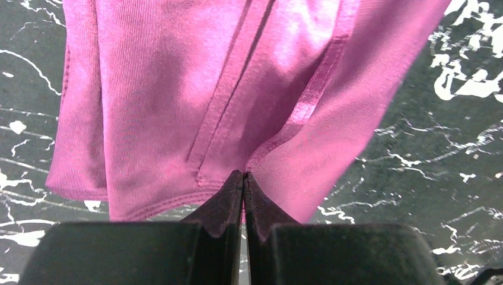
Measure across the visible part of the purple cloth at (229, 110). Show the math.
Real size: about 16.8 cm
Edge pixels: (60, 110), (384, 110)
Apparent size = 384 - 60 = 324 px
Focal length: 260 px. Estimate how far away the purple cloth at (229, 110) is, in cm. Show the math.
Distance from the camera = focal length * real size / apparent size = 260 * 16.8 / 324 = 13.5 cm
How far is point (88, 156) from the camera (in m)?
0.129
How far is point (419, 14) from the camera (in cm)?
12.6
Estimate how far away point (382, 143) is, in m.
0.177
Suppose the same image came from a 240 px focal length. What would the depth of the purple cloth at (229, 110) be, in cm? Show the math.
Distance from the camera = focal length * real size / apparent size = 240 * 16.8 / 324 = 12.4 cm
